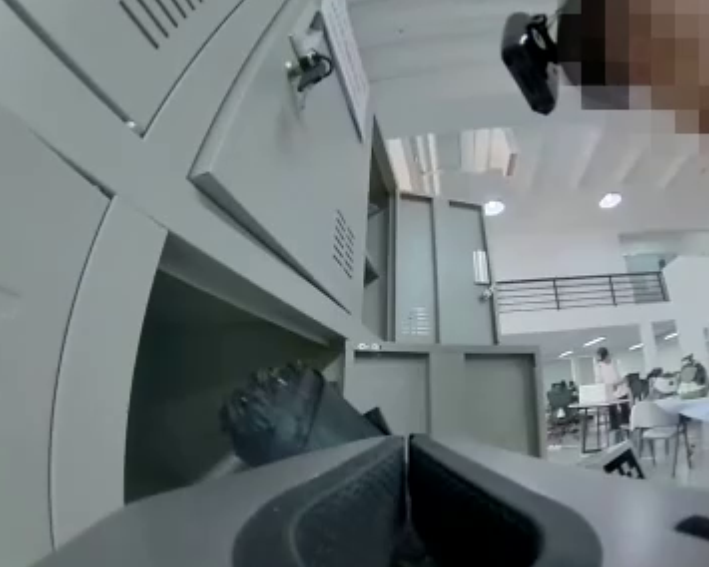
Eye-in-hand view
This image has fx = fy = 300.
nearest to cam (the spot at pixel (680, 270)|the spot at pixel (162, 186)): the spot at pixel (162, 186)
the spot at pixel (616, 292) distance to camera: 470.1 centimeters
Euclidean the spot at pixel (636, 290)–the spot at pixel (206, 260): 728.0 centimeters
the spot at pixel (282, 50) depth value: 21.1 centimeters
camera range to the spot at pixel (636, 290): 455.9 centimeters
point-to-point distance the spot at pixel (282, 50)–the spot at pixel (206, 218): 16.1 centimeters
